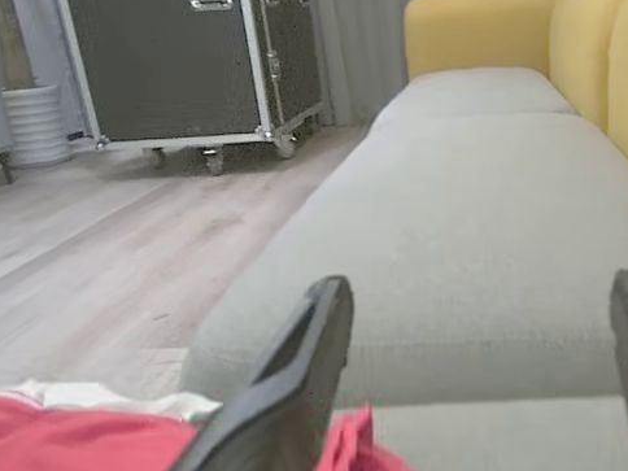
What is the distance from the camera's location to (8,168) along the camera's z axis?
307.6cm

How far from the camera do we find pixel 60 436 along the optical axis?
406 mm

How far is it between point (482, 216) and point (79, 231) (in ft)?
5.722

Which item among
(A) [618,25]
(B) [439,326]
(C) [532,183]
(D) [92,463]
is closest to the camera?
(D) [92,463]

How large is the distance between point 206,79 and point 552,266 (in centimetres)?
220.3

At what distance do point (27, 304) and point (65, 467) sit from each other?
1.429 metres

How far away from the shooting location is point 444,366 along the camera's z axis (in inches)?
21.75

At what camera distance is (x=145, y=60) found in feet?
8.689

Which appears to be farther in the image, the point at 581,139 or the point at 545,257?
the point at 581,139

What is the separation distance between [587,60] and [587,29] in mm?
89

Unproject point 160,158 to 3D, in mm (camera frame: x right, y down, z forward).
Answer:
(-669, -345, 3161)

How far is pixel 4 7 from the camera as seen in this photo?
3.180 metres

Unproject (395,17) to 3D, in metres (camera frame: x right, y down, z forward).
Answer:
(0.428, -1.157, 3.412)

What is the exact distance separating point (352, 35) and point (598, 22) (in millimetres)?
2197

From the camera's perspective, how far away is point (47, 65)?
3.759 m

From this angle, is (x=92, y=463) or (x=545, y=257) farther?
(x=545, y=257)

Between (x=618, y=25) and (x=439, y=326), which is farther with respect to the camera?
(x=618, y=25)

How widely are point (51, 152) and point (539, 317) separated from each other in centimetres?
310.5

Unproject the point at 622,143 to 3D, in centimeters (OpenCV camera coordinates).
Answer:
(62.7, -19.3, 122.2)

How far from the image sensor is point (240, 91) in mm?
2605

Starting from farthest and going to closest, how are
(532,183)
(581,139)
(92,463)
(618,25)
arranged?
(618,25) → (581,139) → (532,183) → (92,463)

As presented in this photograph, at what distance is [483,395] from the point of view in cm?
53.9

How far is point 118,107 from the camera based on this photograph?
2.735m
